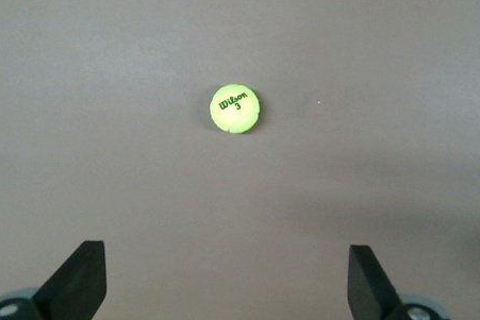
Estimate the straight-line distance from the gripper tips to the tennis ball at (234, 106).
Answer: About 39.8cm from the tennis ball at (234, 106).
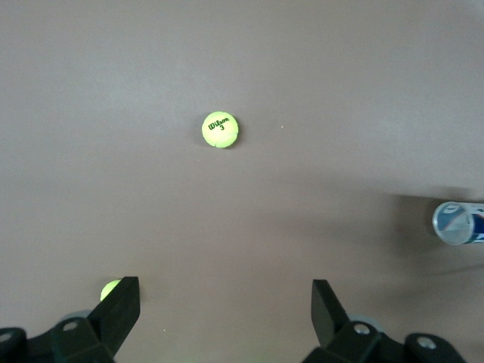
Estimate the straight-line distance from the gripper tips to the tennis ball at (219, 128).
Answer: About 40.9cm from the tennis ball at (219, 128).
